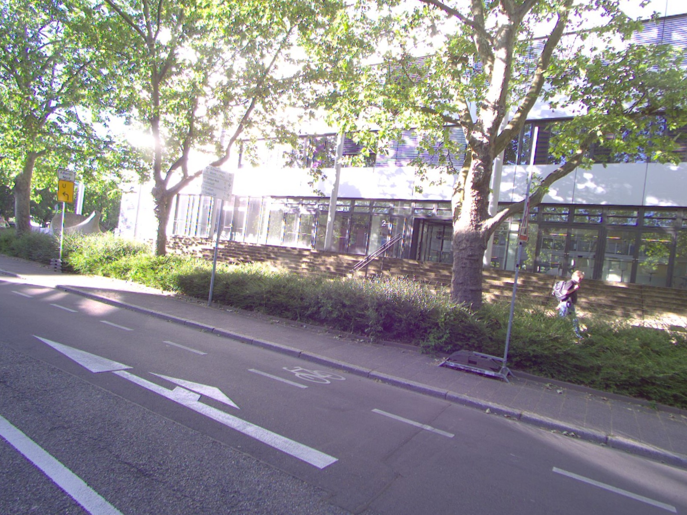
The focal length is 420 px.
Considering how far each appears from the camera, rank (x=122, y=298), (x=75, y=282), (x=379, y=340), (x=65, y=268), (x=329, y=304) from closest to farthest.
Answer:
(x=379, y=340) → (x=329, y=304) → (x=122, y=298) → (x=75, y=282) → (x=65, y=268)

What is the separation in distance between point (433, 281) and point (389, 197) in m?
8.44

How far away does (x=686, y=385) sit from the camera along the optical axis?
649 centimetres

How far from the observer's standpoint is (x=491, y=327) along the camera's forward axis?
8.36m

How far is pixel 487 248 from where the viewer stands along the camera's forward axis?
8.80m

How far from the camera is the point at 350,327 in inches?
365

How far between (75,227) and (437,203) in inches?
665

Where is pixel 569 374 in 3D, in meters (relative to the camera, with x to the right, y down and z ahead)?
(3.80, 1.89, 7.14)

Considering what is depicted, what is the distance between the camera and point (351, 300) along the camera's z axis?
972cm

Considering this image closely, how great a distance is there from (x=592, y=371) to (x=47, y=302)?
11.0 m

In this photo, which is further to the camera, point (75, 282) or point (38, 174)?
point (38, 174)

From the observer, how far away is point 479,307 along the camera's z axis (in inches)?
341

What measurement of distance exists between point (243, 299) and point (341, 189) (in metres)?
14.9

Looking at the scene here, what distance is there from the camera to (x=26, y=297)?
960 centimetres

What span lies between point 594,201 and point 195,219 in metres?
26.5

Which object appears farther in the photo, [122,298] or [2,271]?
[2,271]

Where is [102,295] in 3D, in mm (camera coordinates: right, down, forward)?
(-6369, 968, 11094)

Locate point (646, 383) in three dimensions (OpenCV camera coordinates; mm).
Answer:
(4753, 1902, 6686)

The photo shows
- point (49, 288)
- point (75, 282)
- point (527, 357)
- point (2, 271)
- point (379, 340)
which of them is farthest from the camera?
point (2, 271)

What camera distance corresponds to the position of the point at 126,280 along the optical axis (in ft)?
44.9

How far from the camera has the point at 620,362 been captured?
701 centimetres

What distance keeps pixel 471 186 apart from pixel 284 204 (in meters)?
19.7
